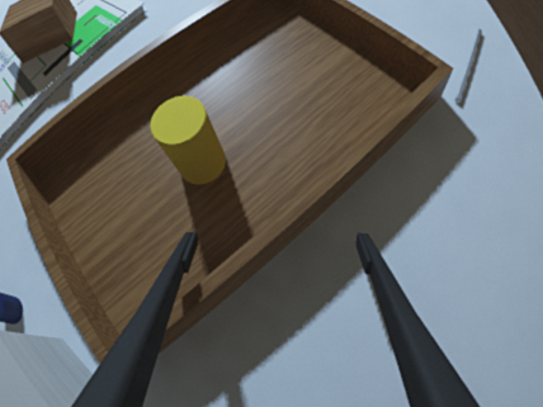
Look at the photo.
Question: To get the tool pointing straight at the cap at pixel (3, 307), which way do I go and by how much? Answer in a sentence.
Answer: To center the cap at pixel (3, 307) on the tool axis, the gripper moves 16.5 centimeters left and 4.2 centimeters down.

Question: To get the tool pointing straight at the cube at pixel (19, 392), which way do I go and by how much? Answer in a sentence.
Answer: To center the cube at pixel (19, 392) on the tool axis, the gripper moves 11.3 centimeters left and 3.6 centimeters down.

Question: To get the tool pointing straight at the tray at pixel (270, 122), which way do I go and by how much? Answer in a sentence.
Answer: To center the tray at pixel (270, 122) on the tool axis, the gripper moves 0.4 centimeters left and 4.2 centimeters up.

